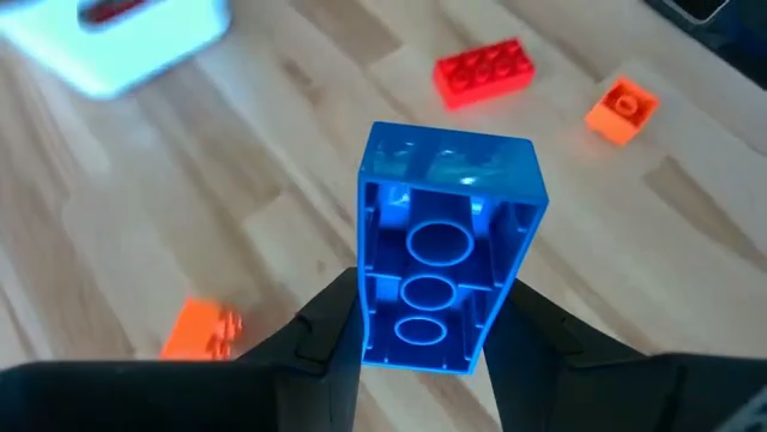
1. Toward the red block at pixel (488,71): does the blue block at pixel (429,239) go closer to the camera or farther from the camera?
farther
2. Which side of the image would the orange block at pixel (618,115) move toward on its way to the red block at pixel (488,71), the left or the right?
left
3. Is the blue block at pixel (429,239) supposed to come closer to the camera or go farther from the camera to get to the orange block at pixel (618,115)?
farther
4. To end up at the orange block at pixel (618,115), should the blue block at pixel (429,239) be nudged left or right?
right
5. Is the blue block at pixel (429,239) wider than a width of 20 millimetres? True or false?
true
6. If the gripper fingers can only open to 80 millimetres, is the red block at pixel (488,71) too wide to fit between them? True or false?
false
